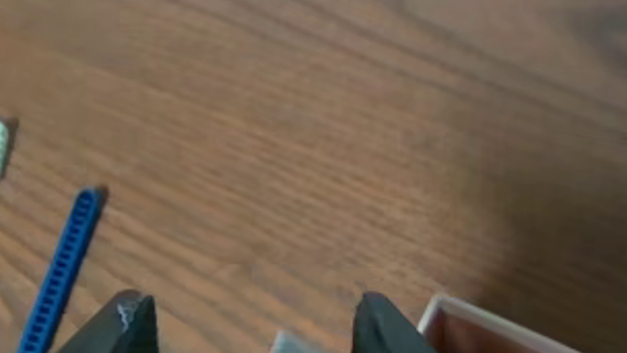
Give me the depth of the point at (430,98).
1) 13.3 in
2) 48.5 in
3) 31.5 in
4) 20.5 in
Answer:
1) 13.3 in
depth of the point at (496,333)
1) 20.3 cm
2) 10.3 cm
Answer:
1) 20.3 cm
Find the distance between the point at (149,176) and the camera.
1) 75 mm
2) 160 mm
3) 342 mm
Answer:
3) 342 mm
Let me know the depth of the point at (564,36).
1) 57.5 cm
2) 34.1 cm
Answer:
2) 34.1 cm
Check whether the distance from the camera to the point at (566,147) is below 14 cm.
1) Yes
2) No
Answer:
2) No
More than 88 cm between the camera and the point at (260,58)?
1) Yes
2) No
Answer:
2) No
